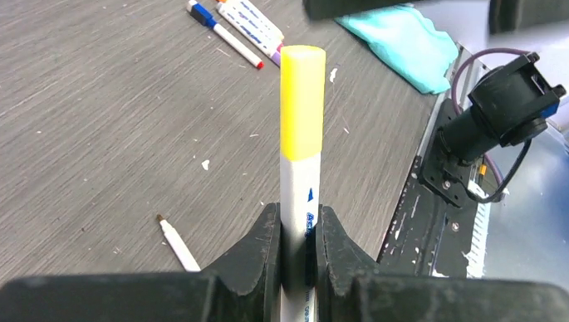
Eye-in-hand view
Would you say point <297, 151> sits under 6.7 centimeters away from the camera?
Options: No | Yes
No
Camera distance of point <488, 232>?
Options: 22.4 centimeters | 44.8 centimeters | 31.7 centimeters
44.8 centimeters
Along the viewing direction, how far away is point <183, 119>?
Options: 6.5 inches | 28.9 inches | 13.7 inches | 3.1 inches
13.7 inches
